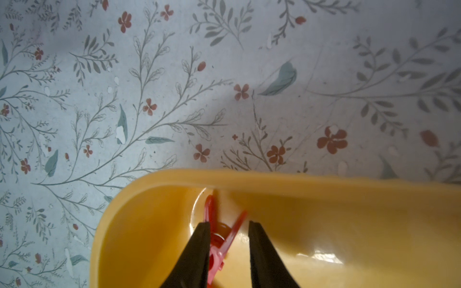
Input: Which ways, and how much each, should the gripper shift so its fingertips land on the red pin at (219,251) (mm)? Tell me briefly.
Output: 7 mm left, 31 mm down and 8 mm forward, gripper frame.
